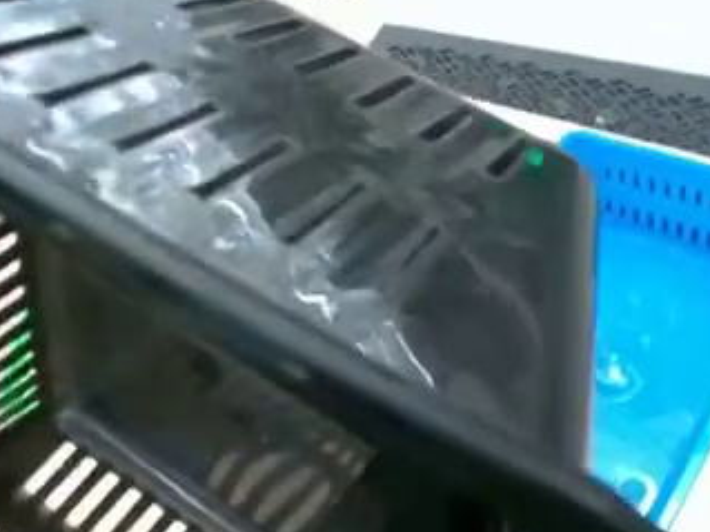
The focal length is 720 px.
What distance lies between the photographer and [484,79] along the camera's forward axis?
2.713ft

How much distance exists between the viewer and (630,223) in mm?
359

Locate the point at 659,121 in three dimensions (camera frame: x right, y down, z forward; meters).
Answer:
(0.292, -0.137, 0.690)

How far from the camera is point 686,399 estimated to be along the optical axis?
307 millimetres

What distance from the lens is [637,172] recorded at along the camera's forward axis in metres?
0.34

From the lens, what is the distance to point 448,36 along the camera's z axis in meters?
0.89

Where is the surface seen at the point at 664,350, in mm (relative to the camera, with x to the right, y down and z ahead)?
(141, 39, 324)

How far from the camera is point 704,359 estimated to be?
12.36 inches

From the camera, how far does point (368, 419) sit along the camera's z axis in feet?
0.24

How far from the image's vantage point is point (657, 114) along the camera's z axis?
0.70 m

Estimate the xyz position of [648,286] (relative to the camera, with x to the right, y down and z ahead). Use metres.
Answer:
(0.141, 0.010, 0.343)

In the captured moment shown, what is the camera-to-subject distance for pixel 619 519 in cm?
6.5
